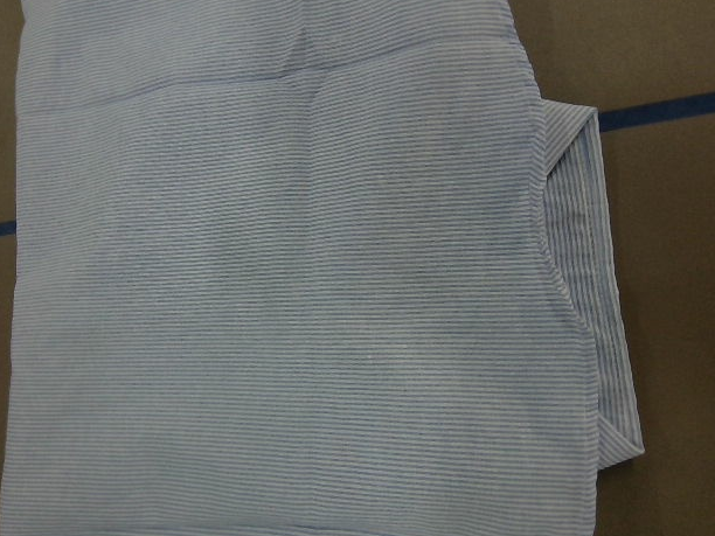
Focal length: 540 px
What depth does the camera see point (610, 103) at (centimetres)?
26.8 centimetres

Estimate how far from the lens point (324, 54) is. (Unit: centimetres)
31.1 centimetres

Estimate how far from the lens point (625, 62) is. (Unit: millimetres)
266 millimetres

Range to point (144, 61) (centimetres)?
35.0 centimetres

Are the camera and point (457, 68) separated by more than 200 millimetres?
Yes

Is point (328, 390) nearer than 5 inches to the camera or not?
No

